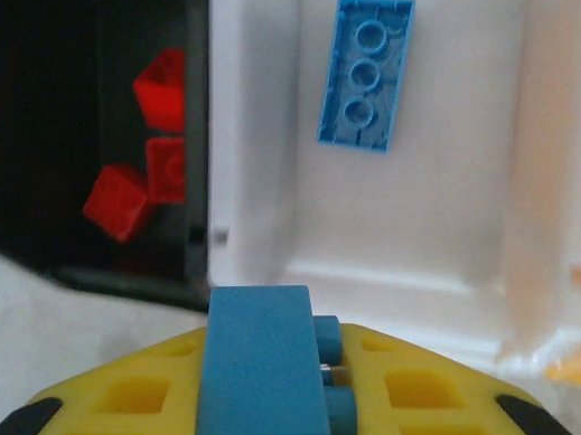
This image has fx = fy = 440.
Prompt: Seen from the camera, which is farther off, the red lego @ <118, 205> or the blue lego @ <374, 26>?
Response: the red lego

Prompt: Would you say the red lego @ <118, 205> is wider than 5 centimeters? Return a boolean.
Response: false

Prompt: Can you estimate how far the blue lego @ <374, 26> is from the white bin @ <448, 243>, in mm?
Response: 105 millimeters

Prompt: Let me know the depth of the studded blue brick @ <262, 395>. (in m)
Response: 0.067 meters

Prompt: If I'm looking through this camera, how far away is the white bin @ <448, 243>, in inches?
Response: 8.1 inches

